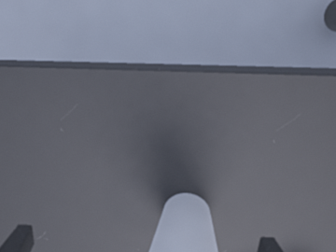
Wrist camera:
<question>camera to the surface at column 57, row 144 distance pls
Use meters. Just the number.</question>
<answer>0.35</answer>
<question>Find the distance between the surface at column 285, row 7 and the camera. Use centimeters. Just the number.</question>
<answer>88</answer>
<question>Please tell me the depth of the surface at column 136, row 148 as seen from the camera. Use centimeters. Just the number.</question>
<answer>34</answer>
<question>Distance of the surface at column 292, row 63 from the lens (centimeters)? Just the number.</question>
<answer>93</answer>
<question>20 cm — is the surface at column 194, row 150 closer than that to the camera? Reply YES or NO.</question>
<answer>NO.</answer>
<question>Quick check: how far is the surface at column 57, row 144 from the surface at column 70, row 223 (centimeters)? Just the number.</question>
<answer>10</answer>
